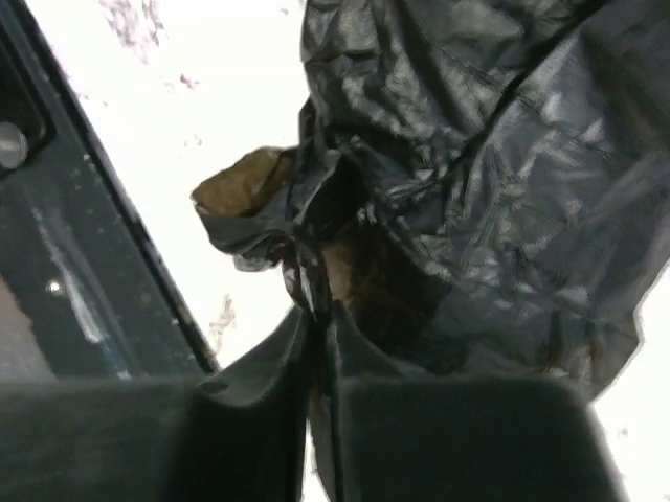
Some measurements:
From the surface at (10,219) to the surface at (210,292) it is 7 inches.
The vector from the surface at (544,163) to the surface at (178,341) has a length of 9 inches.
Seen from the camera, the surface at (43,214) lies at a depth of 11 inches.
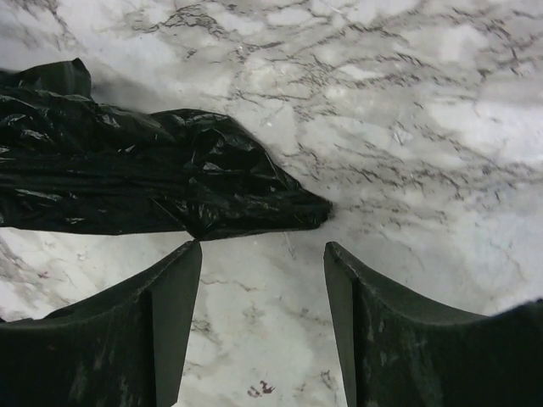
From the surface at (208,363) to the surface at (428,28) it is 10 inches.
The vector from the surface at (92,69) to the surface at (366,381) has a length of 10 inches.
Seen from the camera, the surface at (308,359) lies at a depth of 8 inches.
